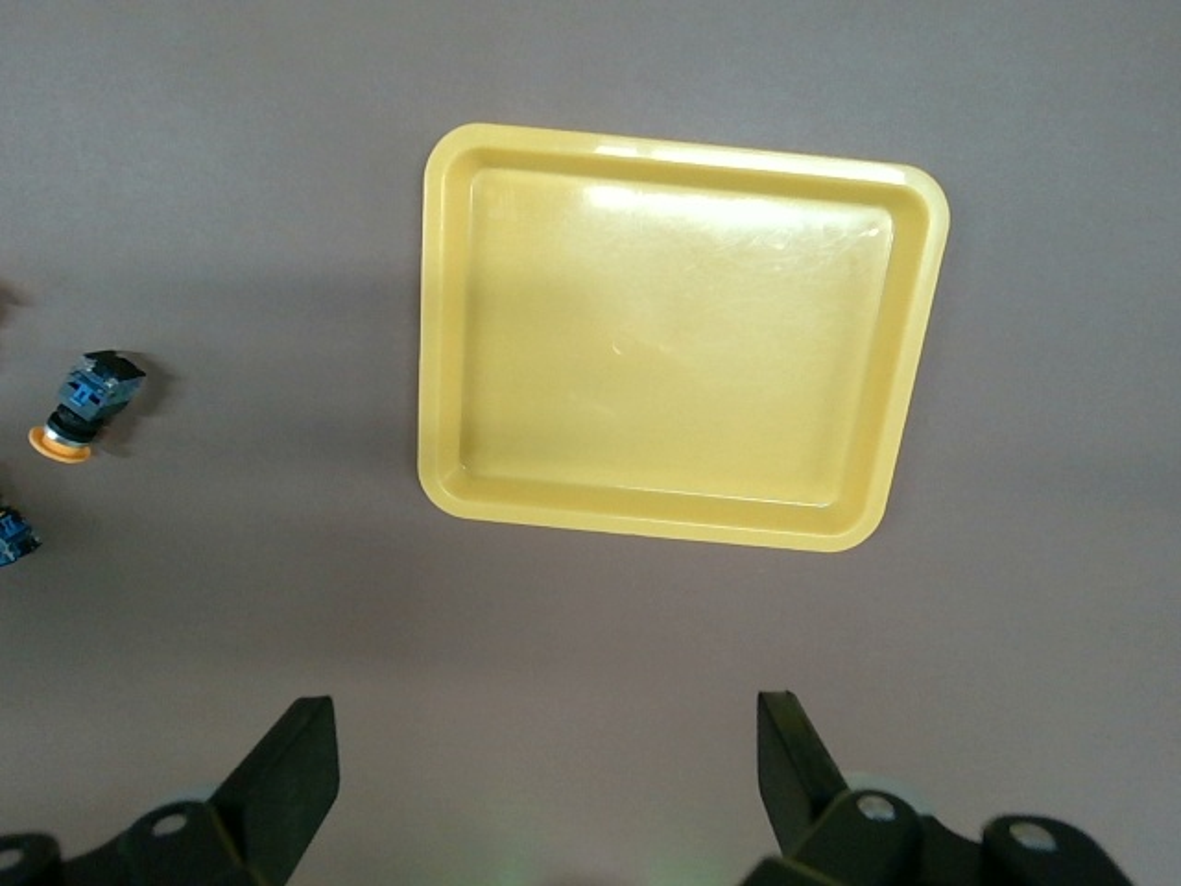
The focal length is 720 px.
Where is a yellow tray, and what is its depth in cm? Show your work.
Location: (674, 331)
Edge pixels: (423, 315), (915, 362)
Apparent size = √((915 − 423)² + (362 − 315)²) = 494 px
Actual size ≈ 32.8 cm
Depth = focal length × actual size / apparent size = 720 × 32.8 / 494 = 47.8 cm
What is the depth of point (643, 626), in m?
0.564
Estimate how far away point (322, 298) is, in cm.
49.7
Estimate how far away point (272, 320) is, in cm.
50.4
